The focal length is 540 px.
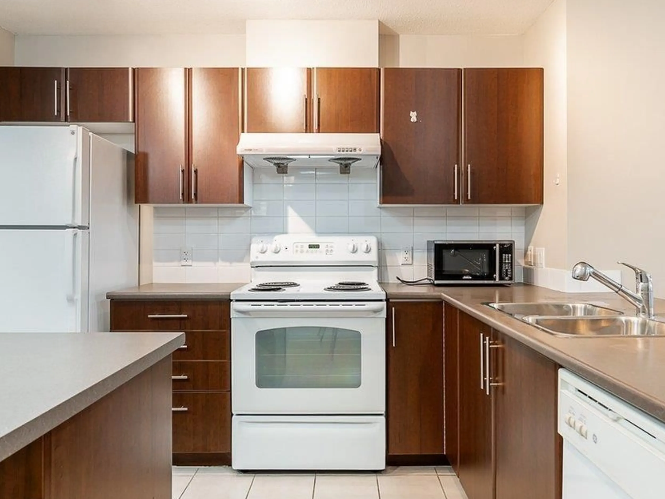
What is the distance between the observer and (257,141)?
2904 millimetres

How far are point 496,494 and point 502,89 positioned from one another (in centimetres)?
213

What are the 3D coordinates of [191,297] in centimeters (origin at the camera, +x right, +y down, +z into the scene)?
(-73, 25, 286)

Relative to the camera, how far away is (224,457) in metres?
2.89

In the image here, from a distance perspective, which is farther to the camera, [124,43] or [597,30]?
[124,43]

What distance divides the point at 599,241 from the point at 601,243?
0.01 metres

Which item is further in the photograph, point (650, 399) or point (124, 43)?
point (124, 43)

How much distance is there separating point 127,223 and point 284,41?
1416 mm

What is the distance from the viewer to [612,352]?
128 cm

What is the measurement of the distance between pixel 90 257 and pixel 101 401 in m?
1.89

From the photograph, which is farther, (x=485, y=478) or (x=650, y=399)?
(x=485, y=478)

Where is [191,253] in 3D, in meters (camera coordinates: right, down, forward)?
(-0.88, 0.02, 3.46)

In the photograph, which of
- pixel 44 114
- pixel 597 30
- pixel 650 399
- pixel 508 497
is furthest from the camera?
pixel 44 114

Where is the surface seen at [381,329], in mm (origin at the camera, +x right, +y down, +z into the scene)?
(252, 408, 2799)

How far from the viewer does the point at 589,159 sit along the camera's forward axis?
8.82 ft

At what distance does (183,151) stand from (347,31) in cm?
118

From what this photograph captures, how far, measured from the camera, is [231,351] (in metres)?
2.85

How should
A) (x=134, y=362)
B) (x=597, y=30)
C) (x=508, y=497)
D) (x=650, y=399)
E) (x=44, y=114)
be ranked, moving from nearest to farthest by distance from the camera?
(x=650, y=399), (x=134, y=362), (x=508, y=497), (x=597, y=30), (x=44, y=114)

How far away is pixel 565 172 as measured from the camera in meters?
2.74

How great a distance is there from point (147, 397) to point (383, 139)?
2.13 metres

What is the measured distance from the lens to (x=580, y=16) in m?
2.68

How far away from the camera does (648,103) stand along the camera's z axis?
267 cm

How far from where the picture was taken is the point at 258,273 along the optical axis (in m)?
3.30
